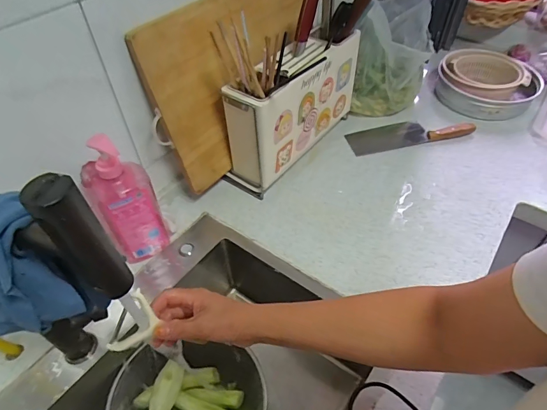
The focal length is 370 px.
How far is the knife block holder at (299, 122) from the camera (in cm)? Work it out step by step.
Opposite edges: (230, 158), (360, 34)
Real size ≈ 39.2 cm
Apparent size = √((360 − 230)² + (158 − 34)²) = 180 px
Depth = focal length × real size / apparent size = 370 × 39.2 / 180 = 80.6 cm
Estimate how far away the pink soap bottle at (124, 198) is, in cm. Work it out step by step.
Opposite edges: (88, 139), (158, 252)
Real size ≈ 21.9 cm
Apparent size = √((158 − 88)² + (252 − 139)²) = 133 px
Depth = focal length × real size / apparent size = 370 × 21.9 / 133 = 60.9 cm
